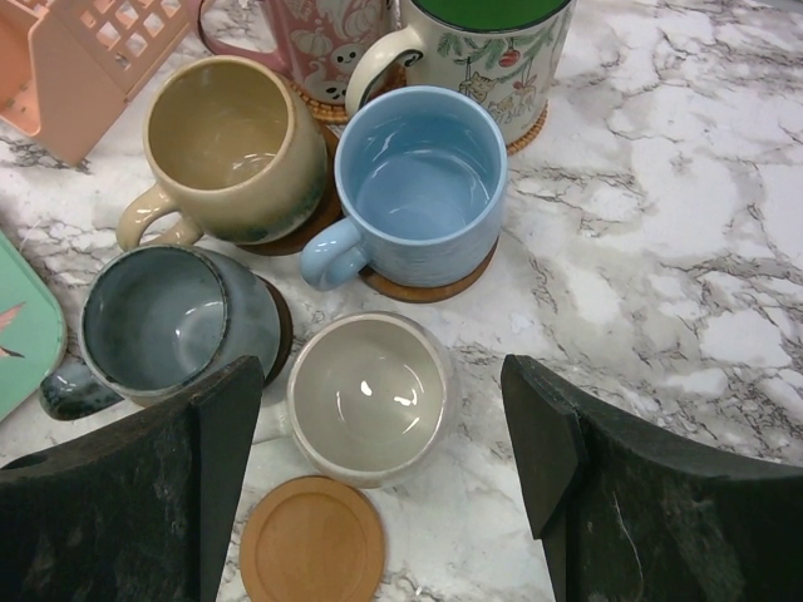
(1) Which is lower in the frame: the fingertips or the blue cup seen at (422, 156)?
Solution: The fingertips are lower in the frame.
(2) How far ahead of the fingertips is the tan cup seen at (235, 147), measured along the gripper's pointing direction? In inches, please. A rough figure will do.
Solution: 8 in more.
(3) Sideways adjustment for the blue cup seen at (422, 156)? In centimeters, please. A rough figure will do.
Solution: Estimate: 2 cm to the right.
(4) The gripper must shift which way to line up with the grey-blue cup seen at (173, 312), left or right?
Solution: It's left for the grey-blue cup seen at (173, 312).
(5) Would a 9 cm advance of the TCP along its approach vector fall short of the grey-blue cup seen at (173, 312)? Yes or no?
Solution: Yes
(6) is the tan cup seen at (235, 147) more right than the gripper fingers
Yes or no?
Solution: No
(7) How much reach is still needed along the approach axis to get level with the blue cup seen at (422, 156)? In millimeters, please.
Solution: Something like 205 mm.
